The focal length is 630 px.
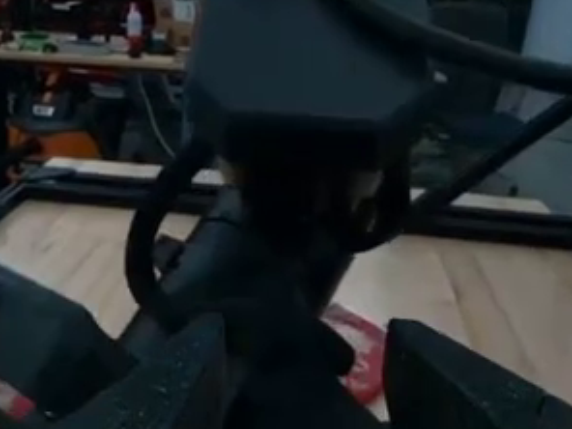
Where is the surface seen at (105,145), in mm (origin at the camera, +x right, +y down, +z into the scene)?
(-891, -335, 3055)

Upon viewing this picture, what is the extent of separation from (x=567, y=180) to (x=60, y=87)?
8.810 feet

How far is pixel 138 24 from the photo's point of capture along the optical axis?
10.319 ft

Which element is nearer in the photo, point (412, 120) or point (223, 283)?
point (412, 120)

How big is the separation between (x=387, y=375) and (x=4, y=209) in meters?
0.739

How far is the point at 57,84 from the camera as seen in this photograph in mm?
3009

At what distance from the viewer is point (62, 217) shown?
0.758 metres

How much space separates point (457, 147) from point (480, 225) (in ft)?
8.500

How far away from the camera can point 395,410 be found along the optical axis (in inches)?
3.88

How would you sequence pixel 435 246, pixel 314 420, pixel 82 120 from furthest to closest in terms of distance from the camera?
1. pixel 82 120
2. pixel 435 246
3. pixel 314 420

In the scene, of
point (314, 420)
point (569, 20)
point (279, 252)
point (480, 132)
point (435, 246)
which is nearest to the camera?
point (314, 420)

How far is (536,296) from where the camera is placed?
26.12 inches

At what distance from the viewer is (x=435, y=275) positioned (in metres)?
0.694

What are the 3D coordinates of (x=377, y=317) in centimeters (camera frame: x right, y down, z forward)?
(8.7, 9.9, 59.8)

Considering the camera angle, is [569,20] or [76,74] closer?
[76,74]

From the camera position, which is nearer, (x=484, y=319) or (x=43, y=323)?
(x=43, y=323)

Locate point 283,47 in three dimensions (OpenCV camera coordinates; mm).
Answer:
(-1, -40, 154)

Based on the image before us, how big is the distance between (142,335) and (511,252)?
658mm

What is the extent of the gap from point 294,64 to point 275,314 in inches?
3.03

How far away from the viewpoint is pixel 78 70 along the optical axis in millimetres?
3102

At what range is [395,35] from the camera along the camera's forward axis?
153mm

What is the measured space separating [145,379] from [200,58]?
0.312 feet

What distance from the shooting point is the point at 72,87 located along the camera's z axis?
121.23 inches
